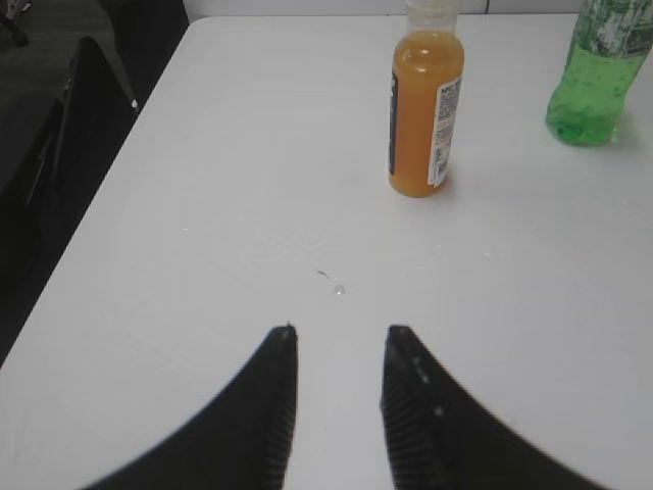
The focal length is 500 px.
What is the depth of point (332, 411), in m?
0.339
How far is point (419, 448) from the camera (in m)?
0.082
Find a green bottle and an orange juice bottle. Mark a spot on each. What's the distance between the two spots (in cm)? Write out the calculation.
Green bottle: at (598, 70), depth ~ 41.3 cm
Orange juice bottle: at (424, 111), depth ~ 37.0 cm
Offset across the image ~ 15.5 cm
Depth offset = 41.3 - 37.0 = 4.3 cm
Distance = sqrt(offset across the image**2 + depth offset**2) = sqrt(15.5**2 + 4.3**2) = 16.1 cm
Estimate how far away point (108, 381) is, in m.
0.365
